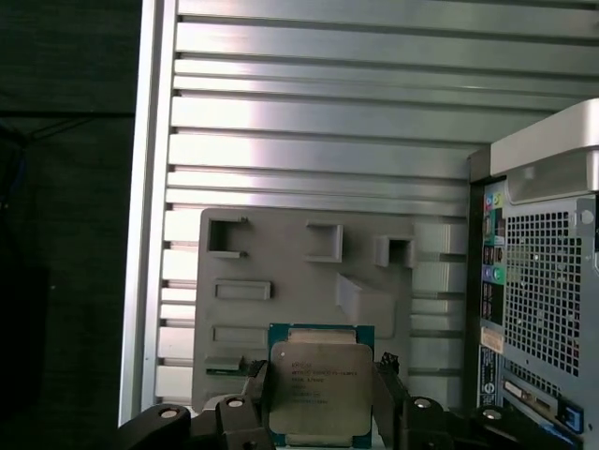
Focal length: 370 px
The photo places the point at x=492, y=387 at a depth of 37 centimeters.
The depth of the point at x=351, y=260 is 38 centimeters.
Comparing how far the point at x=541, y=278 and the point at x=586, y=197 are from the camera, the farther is the point at x=541, y=278.
